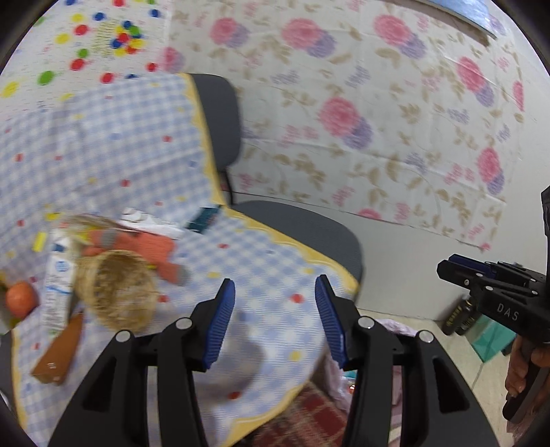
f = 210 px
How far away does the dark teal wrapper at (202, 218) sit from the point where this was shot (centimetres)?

42.2 centimeters.

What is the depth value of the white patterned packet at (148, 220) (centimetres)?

35.8 centimeters.

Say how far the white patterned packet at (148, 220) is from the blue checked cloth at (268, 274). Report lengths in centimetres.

25.6 centimeters.

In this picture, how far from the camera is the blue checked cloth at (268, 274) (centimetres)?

30.3 centimeters.

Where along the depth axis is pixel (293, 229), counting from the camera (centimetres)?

40.4 centimeters.

